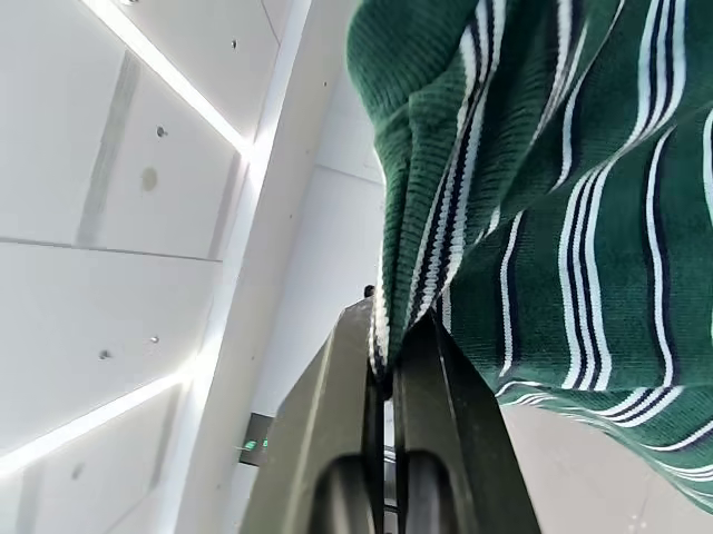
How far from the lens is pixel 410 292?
0.068 meters

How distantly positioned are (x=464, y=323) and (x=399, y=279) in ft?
0.150

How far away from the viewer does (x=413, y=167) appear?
0.199 feet

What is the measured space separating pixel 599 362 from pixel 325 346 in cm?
8.2

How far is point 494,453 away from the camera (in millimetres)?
55

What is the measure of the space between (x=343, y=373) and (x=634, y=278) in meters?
0.091

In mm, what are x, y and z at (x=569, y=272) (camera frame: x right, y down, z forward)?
(61, -4, 101)

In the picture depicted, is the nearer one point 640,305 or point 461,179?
point 461,179

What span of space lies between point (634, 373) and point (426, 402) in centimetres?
7.5

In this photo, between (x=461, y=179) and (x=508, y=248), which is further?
(x=508, y=248)

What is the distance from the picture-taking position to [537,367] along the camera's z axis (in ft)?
0.331

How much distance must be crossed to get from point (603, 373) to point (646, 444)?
1.53 inches

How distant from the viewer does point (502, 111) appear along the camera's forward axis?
2.49 inches

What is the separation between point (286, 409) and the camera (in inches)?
2.37

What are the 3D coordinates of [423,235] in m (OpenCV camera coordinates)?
(0.011, -0.010, 0.064)

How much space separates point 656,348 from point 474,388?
6.9 cm

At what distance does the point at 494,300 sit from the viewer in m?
0.103

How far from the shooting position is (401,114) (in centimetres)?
6.1

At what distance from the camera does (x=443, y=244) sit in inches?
2.64

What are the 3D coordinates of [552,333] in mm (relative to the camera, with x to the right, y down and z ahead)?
(55, 14, 101)

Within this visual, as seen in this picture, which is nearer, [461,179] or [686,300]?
[461,179]
